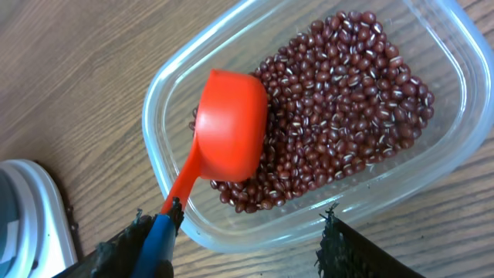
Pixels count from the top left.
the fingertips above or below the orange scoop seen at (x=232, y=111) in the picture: below
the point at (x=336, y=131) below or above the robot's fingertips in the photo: above
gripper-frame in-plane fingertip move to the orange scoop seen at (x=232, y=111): 0.3 inches left / 1.1 inches up
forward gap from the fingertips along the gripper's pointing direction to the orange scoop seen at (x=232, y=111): 2.1 inches
